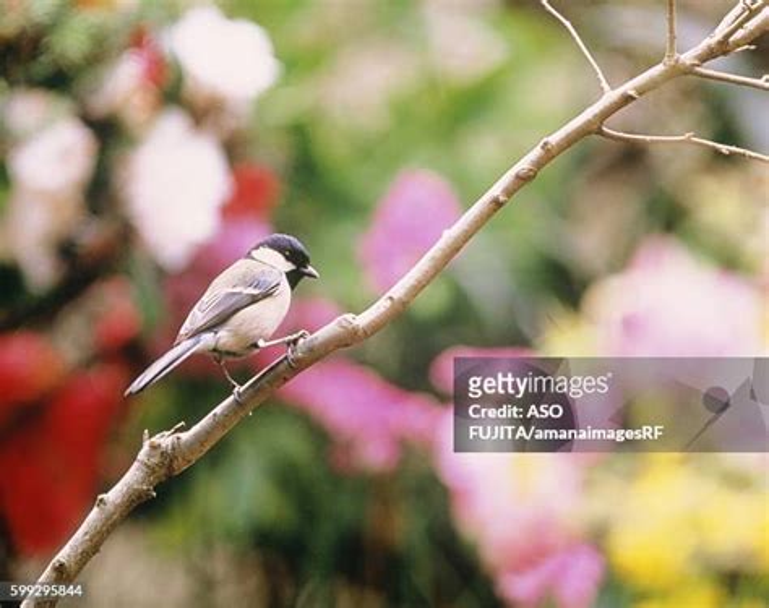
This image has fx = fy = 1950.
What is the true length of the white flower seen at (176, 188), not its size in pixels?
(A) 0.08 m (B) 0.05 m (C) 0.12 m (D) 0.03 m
(C)
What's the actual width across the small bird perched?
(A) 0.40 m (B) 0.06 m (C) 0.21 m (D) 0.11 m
(B)
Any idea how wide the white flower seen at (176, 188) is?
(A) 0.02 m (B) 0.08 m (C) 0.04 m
(B)
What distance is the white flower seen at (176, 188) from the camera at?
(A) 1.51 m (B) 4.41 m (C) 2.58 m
(A)
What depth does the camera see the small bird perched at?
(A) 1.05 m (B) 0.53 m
(A)
